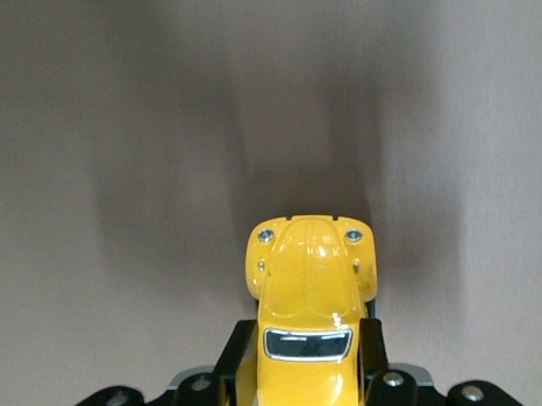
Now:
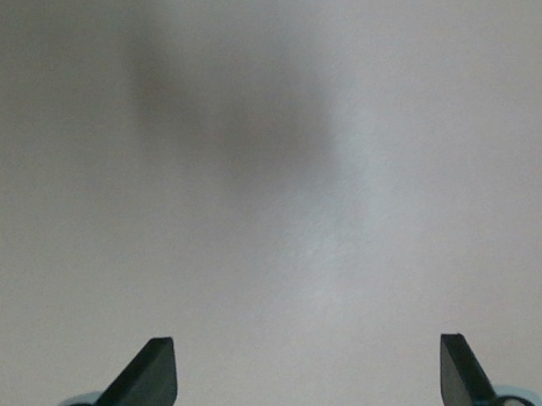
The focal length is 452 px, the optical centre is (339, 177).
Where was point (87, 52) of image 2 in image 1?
out of view
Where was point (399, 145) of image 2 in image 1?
out of view
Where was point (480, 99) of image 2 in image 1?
out of view
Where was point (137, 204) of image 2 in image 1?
[391, 194]
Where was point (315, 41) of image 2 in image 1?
out of view
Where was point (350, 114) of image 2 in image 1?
out of view
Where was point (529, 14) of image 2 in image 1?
out of view
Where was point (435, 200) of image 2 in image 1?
out of view
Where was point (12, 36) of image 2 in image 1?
out of view
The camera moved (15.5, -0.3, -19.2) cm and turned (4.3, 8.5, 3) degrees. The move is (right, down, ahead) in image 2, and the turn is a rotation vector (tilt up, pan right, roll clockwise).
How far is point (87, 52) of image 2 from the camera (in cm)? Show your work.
Match in image 1: out of view, so can't triangulate
Depth ~ 33.9 cm
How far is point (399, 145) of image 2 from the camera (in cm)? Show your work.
Match in image 1: out of view, so can't triangulate
Depth ~ 37.4 cm
